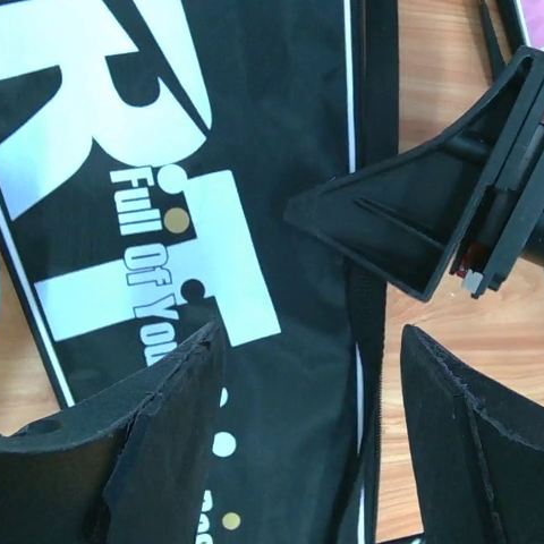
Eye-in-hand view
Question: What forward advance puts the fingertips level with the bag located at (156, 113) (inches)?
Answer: 5.6

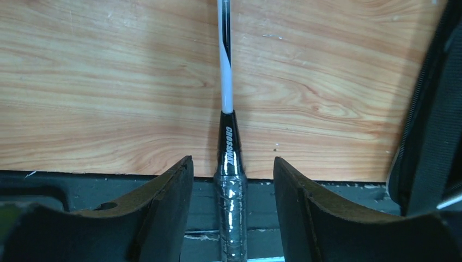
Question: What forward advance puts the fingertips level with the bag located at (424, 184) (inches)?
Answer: 0.7

